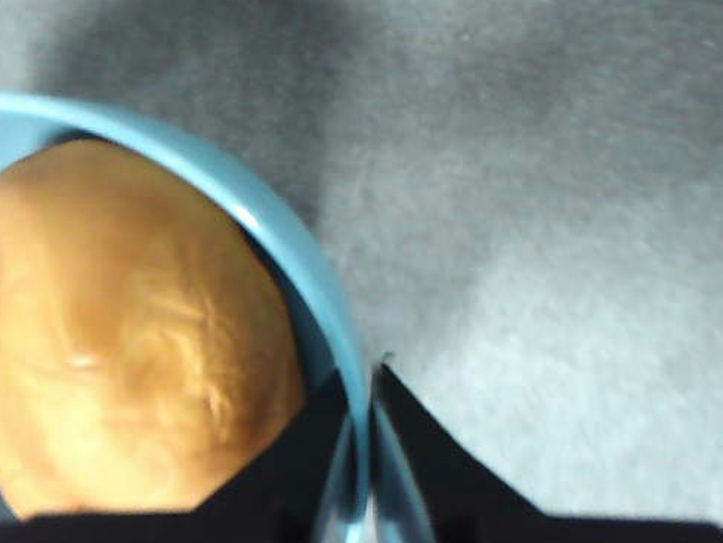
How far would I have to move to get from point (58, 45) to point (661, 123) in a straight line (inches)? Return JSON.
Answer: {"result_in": 5.5}
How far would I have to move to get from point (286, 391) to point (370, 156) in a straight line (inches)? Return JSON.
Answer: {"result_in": 2.3}
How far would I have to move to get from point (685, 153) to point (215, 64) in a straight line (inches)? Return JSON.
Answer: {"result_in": 4.2}
